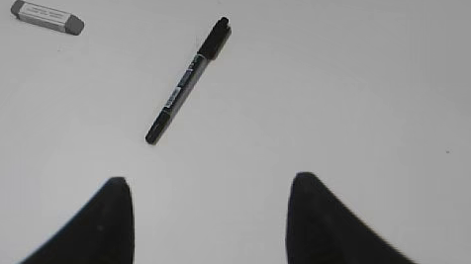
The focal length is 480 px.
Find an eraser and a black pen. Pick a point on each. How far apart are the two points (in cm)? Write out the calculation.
Eraser: at (34, 14), depth ≈ 43.8 cm
Black pen: at (208, 51), depth ≈ 42.2 cm
Gap in the image plane ≈ 16.0 cm
Depth gap = 43.8 - 42.2 = 1.6 cm
Total distance = √(gap in the image plane² + depth gap²) = √(16.0² + 1.6²) = 16.1 cm
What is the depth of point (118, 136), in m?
0.389
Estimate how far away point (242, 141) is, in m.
0.388
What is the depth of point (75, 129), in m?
0.392
